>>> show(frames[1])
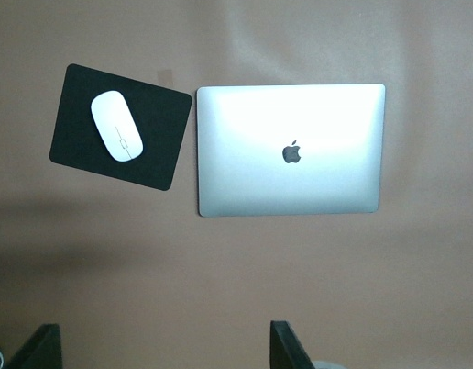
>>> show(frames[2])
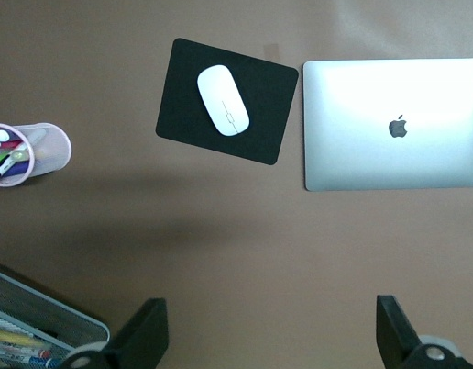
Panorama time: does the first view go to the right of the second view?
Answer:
yes
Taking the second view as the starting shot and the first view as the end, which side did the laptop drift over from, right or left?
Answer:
right
